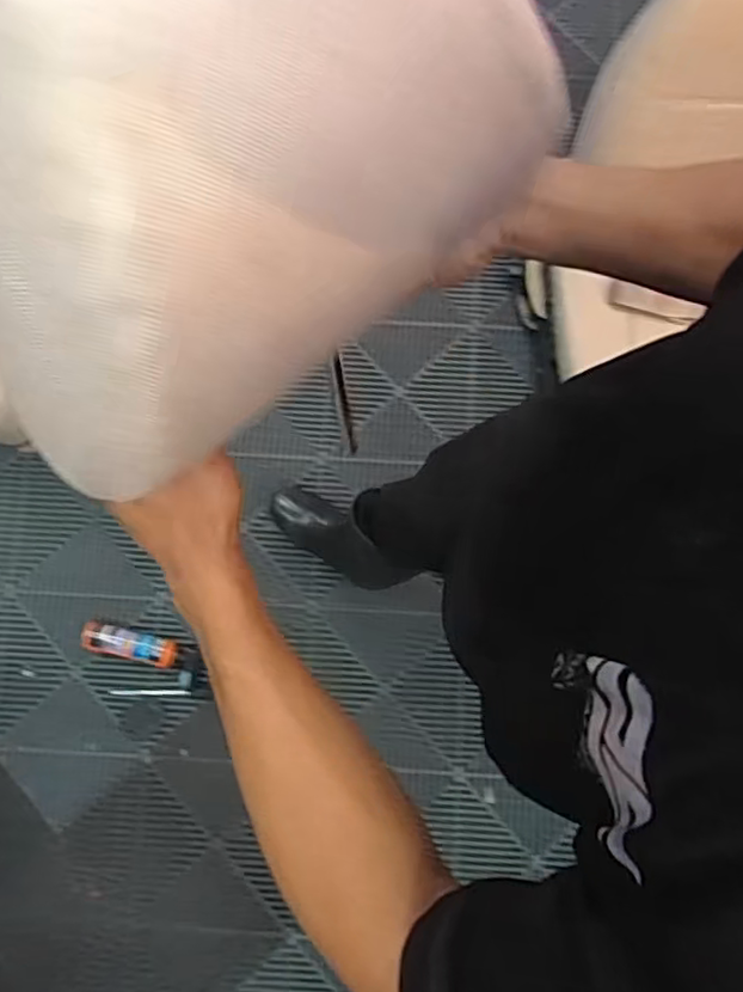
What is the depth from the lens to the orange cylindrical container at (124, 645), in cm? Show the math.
Edge pixels: (81, 633), (180, 656)
Physical size across the line of sight ≈ 18.4 cm
Apparent size = √((180 - 81)² + (656 - 633)²) = 102 px
Focal length ≈ 760 px
Distance = focal length · physical size / apparent size = 760 · 18.4 / 102 = 137.1 cm
